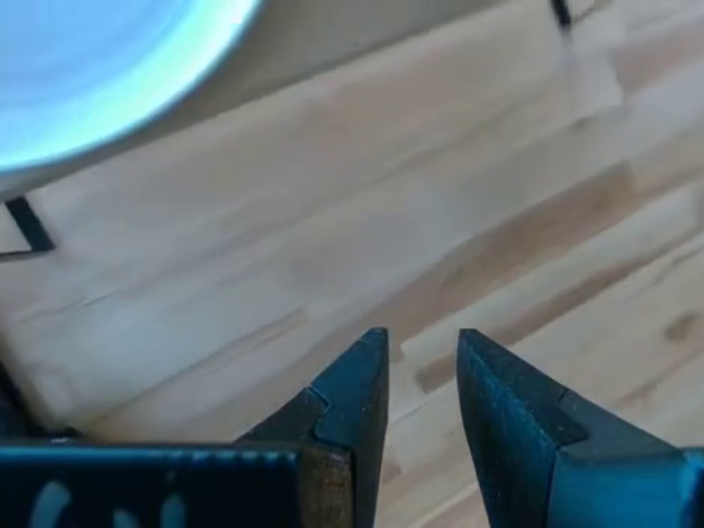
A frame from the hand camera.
Quick one: the surface at (223,398) nearer the lens than the off-white plate near (47,60)? Answer yes or no. No.
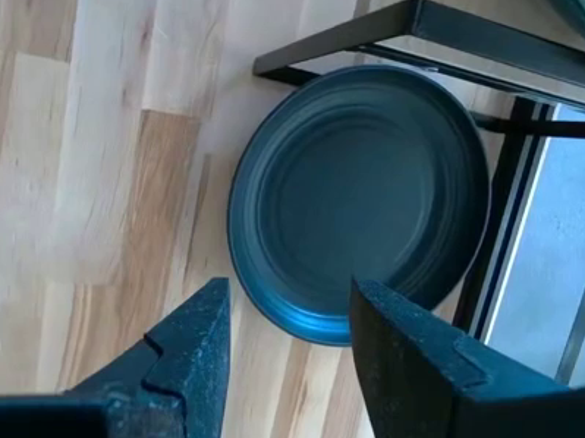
Quick one: the surface at (368,49) nearer the lens than the surface at (299,432)? Answer yes or no. Yes.
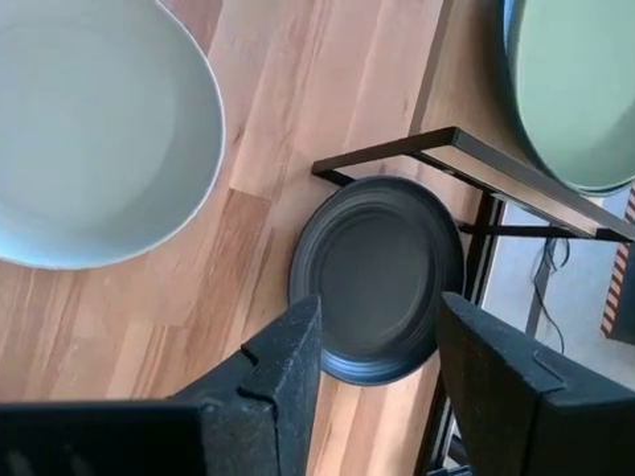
Quick one: the charcoal plate near (375,279) nearer the lens than the surface at (184,128)? Answer yes or no. No.
